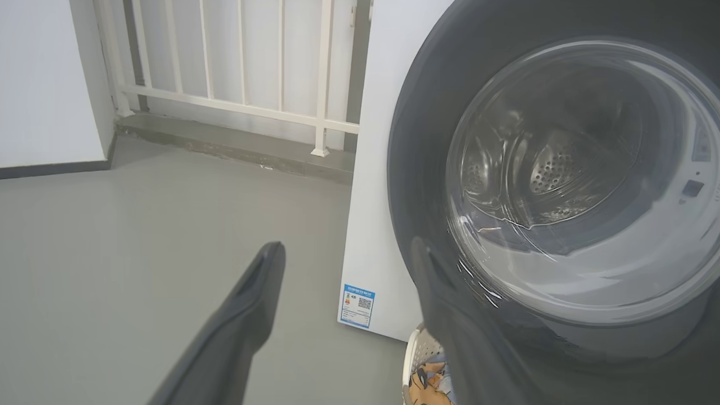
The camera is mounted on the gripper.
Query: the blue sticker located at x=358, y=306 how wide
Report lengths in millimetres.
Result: 65 millimetres
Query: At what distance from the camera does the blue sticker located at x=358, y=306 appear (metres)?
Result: 0.657 metres
